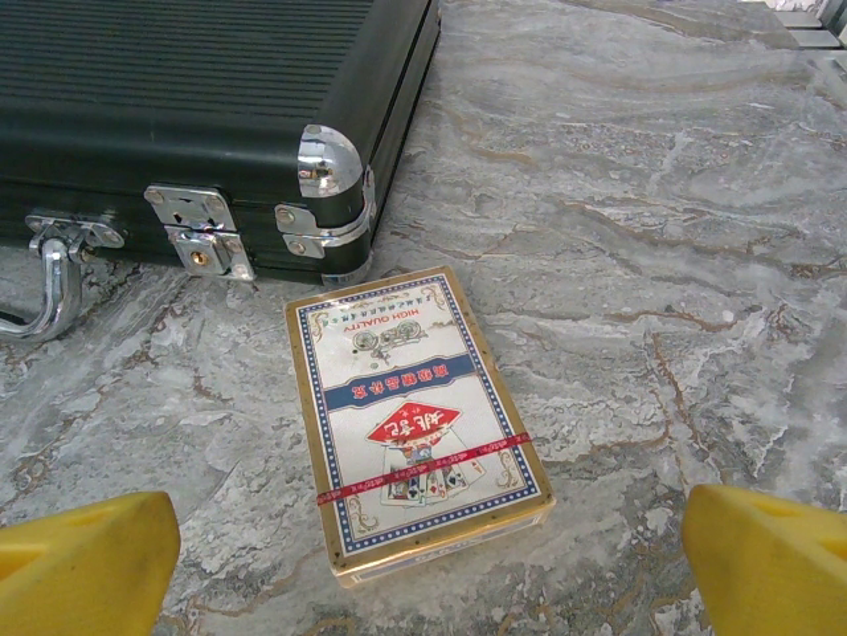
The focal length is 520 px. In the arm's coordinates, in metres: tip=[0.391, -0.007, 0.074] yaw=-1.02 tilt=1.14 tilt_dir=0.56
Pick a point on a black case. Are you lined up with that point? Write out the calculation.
Black case: at (225, 133)
Where the gripper would land if lowered straight down: (433, 588)
Offset right in the image: about -0.060 m
Offset up in the image: about 0.110 m
Image right, in the arm's axes = (cos(yaw), sin(yaw)) = (cos(-1.02), sin(-1.02)) = (0.523, -0.852)
Image up, in the arm's axes = (-sin(yaw), cos(yaw)) = (0.852, 0.523)
Move = offset right * image right + offset up * image up = -0.060 * (0.523, -0.852) + 0.110 * (0.852, 0.523) = (0.062, 0.109) m
New position = tip + move = (0.391, -0.007) + (0.062, 0.109) = (0.453, 0.102) m
Distance to move = sqrt(0.062^2 + 0.109^2) = 0.125 m
Lined up (within 0.02 m)? 0.125 >= 0.02, so no
